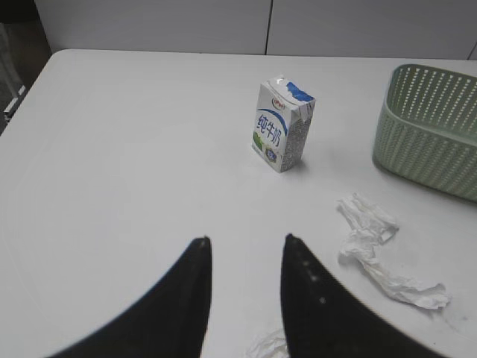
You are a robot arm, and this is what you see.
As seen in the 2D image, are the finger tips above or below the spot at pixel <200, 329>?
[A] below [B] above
B
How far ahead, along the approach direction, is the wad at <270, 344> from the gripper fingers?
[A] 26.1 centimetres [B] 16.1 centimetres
B
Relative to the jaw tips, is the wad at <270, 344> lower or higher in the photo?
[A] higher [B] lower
B
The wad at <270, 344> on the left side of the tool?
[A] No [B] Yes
A
